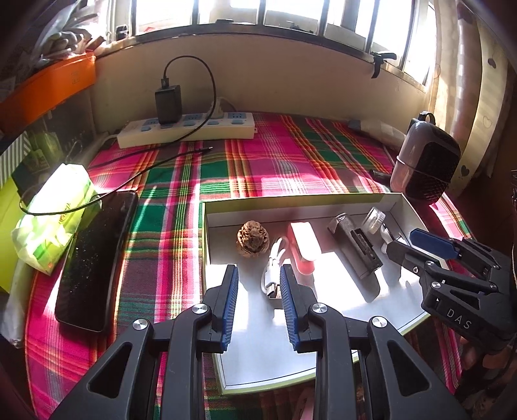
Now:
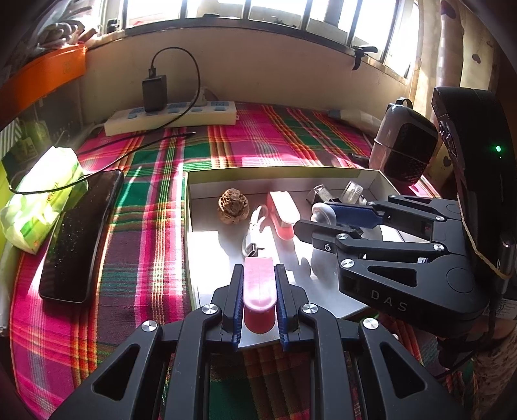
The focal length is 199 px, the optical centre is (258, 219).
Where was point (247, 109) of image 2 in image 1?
[266, 120]
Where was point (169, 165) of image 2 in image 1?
[185, 186]
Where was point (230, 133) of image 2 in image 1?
[248, 149]
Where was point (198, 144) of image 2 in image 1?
[215, 162]
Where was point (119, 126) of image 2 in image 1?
[133, 138]
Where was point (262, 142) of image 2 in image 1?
[282, 159]
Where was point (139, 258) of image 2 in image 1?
[156, 289]
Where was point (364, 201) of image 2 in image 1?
[386, 231]
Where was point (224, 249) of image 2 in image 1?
[243, 283]
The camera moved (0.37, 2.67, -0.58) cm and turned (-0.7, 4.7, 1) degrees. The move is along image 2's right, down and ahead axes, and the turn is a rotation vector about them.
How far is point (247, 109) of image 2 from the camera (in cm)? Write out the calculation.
In image 1: (266, 120)
Lens distortion: too large to triangulate
Estimated depth: about 39.6 cm
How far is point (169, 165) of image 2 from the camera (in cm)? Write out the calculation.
In image 1: (185, 186)
Lens distortion: too large to triangulate
Estimated depth: about 22.8 cm
